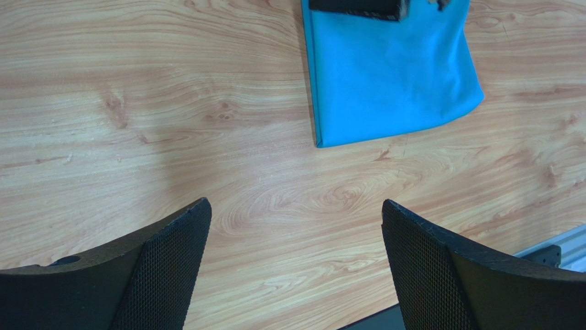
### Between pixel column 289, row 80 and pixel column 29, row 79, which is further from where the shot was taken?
pixel column 289, row 80

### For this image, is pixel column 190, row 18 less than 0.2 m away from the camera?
no

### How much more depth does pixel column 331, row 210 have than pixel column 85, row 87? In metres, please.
0.103

